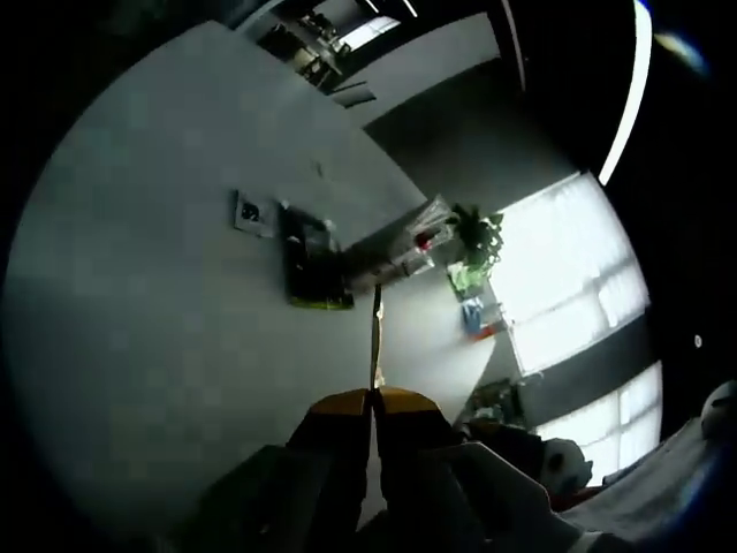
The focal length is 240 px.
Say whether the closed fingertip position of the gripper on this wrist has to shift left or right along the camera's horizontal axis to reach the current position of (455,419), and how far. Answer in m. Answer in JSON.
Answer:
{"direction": "right", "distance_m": 0.206}

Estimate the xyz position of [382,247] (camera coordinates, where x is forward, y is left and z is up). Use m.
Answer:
(0.338, -0.013, 0.041)

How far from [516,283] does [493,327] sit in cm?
149.6

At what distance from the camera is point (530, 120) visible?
2.095 metres

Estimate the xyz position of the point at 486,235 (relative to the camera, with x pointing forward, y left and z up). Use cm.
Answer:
(110.8, -56.0, 20.2)

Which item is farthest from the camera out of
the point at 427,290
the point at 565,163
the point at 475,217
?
the point at 565,163

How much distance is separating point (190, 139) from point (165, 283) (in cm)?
19.2

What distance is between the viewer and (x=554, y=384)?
5.930 feet

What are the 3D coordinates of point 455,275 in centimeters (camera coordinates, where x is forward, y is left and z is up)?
(114.3, -39.9, 0.3)

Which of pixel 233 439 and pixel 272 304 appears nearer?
pixel 233 439

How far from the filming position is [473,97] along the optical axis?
2404 millimetres

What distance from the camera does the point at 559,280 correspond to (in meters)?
1.991

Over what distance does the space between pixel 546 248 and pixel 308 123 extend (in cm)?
255.3

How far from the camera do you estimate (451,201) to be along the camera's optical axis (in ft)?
8.546

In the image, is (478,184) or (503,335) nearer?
(503,335)

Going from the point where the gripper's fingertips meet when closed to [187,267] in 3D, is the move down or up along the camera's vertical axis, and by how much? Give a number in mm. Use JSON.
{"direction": "up", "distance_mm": 58}

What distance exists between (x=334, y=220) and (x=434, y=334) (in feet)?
1.283

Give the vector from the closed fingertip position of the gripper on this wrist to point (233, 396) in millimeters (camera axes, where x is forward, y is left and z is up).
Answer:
(36, 114, -49)

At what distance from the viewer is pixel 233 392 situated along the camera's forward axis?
0.162m

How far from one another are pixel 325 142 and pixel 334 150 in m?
0.036

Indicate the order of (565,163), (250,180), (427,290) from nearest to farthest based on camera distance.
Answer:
(250,180), (427,290), (565,163)

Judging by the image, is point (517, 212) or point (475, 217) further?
point (517, 212)

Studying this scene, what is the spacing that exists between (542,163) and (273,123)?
2907 millimetres

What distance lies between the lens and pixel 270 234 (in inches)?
10.84

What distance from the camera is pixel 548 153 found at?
2030mm

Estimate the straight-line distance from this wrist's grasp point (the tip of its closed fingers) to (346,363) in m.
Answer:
0.184

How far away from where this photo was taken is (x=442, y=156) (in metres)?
2.643
